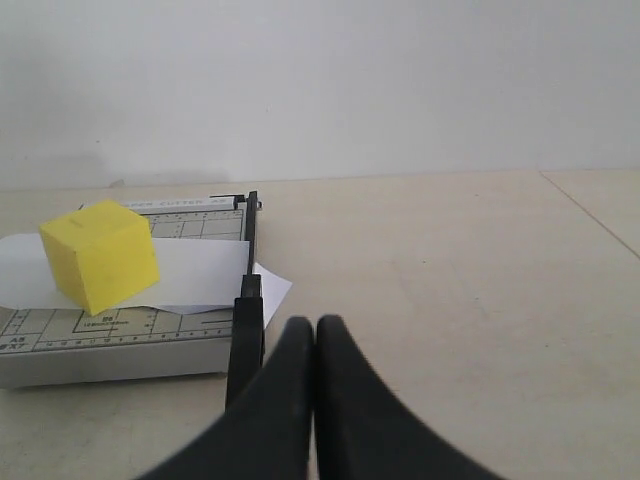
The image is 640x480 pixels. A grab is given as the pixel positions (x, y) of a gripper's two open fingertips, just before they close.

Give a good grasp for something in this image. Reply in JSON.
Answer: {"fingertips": [[50, 280], [153, 236]]}

